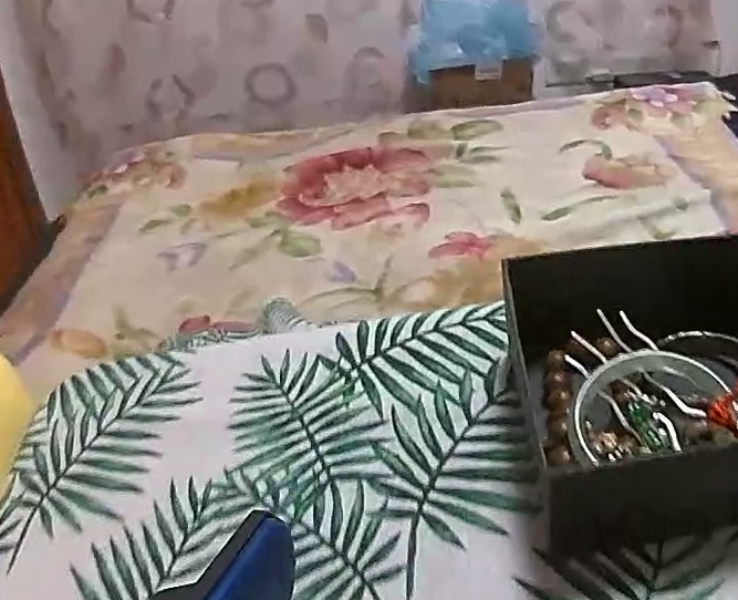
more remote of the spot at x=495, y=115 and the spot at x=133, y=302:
The spot at x=495, y=115.
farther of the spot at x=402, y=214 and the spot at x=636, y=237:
The spot at x=402, y=214.
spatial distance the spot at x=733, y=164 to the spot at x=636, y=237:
32.6 cm.
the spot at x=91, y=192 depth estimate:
130.4 cm.
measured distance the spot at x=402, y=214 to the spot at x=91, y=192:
67.6 cm.
